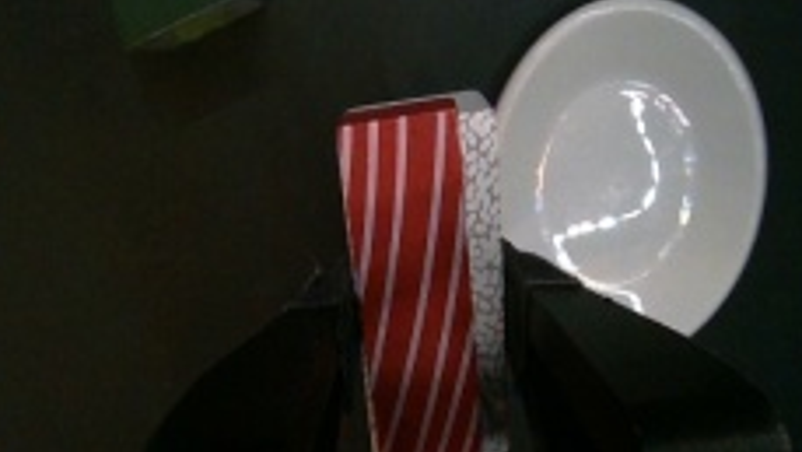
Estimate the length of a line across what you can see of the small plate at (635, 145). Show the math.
True size ≈ 12.2 cm
Edge pixels: (508, 83), (762, 210)
Size in pixels = √((762 − 508)² + (210 − 83)²) = 284 px
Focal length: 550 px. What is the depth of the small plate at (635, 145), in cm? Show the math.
Depth = focal length × true size / size in pixels = 550 × 12.2 / 284 = 23.6 cm
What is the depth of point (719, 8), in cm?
23.8
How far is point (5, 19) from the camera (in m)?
0.25
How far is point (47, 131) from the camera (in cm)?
25.2
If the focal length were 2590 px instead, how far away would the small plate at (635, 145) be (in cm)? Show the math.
Depth = focal length × true size / size in pixels = 2590 × 12.2 / 284 = 111.3 cm
